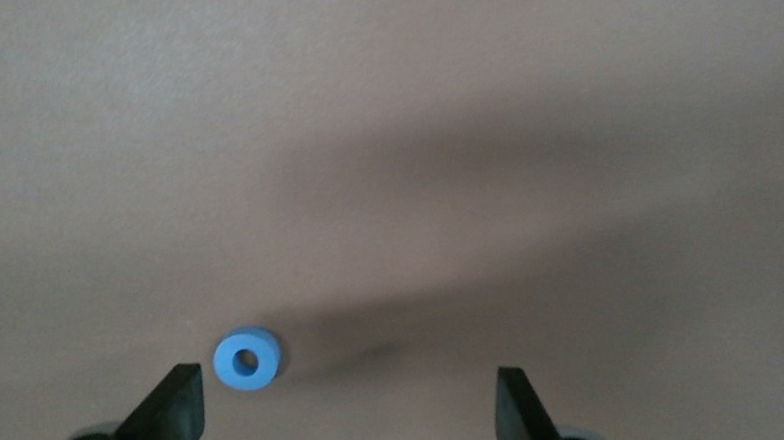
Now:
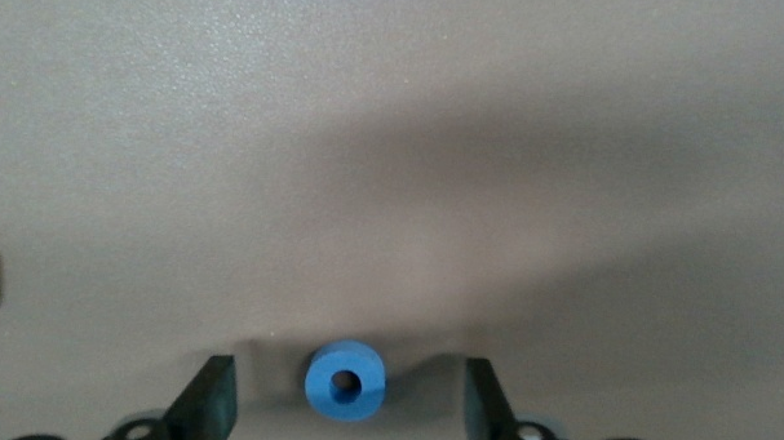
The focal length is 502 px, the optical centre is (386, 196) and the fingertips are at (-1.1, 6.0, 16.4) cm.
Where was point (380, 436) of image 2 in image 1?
[277, 400]
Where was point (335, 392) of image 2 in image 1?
[237, 366]
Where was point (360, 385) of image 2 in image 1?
[258, 361]
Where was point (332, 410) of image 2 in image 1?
[234, 381]
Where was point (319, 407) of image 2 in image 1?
[225, 378]
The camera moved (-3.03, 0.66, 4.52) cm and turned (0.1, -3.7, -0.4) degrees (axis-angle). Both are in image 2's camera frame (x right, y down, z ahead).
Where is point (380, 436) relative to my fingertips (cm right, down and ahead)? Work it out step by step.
Match in image 1: (277, 400)
Lens distortion: small
With the camera's turn undone = (277, 400) rotated by (-0.1, 3.7, 0.4) degrees = (309, 398)
Parallax in x = 309 - 380 = -71 px
Pixels from centre = 309 - 386 = -77 px
Depth = (focal length * move right - pixels from centre * move ahead) / parallax = (502 * (-3.03) - (-77) * 4.52) / (-71) = (-1521.06 - (-348.04)) / (-71) = -1173.02 / (-71) = 16.5 cm
Right of the camera = (x - centre x) * depth / focal length = (380 - 386) * 16.5 / 502 = -0.2 cm
Down from the camera = (y - centre y) * depth / focal length = (436 - 196) * 16.5 / 502 = 7.9 cm
Offset = (right, down, depth) - fingertips = (-0.2, 7.9, 16.5) - (-1.1, 6.0, 16.4) = (0.9, 1.9, 0.1) cm
Between the fingers? no
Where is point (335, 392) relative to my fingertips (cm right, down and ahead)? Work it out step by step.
Match in image 1: (237, 366)
Lens distortion: small
With the camera's turn undone = (237, 366) rotated by (-0.1, 3.7, 0.4) degrees = (270, 363)
Parallax in x = 270 - 335 = -65 px
Pixels from centre = 270 - 386 = -116 px
Depth = (focal length * move right - pixels from centre * move ahead) / parallax = (502 * (-3.03) - (-116) * 4.52) / (-65) = (-1521.06 - (-524.32)) / (-65) = -996.74 / (-65) = 15.3 cm
Right of the camera = (x - centre x) * depth / focal length = (335 - 386) * 15.3 / 502 = -1.6 cm
Down from the camera = (y - centre y) * depth / focal length = (392 - 196) * 15.3 / 502 = 6.0 cm
Offset = (right, down, depth) - fingertips = (-1.6, 6.0, 15.3) - (-1.1, 6.0, 16.4) = (-0.5, 0.0, -1.1) cm
Between the fingers? yes
